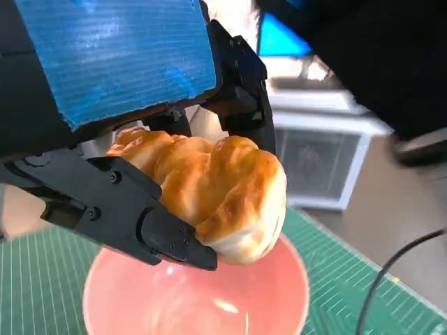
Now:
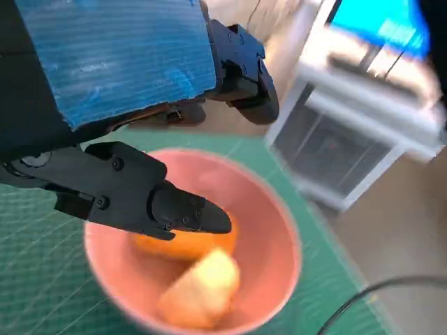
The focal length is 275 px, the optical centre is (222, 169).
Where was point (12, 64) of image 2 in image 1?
on the gripper
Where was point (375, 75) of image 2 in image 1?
[314, 84]
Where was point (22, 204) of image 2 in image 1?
[30, 312]
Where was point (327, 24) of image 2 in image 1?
hidden
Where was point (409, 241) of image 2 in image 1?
[416, 217]
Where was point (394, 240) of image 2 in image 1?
[402, 221]
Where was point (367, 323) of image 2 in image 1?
[399, 303]
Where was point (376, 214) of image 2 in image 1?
[375, 203]
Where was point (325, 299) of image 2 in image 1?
[351, 294]
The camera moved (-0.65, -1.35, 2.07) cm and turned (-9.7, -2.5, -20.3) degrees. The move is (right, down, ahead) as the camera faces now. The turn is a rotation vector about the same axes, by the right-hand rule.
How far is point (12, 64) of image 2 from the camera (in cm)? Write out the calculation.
Match in image 1: it moves with the camera, so can't triangulate
Estimated depth ≈ 4.8 cm
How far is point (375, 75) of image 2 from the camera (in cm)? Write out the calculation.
Match in image 1: (314, 84)
Lens distortion: small
With the camera's turn undone = (314, 84) rotated by (9.7, 2.5, 20.3) degrees = (368, 72)
Disparity in x = 368 - 375 = -7 px, too small to triangulate
Estimated depth ≈ 99.0 cm
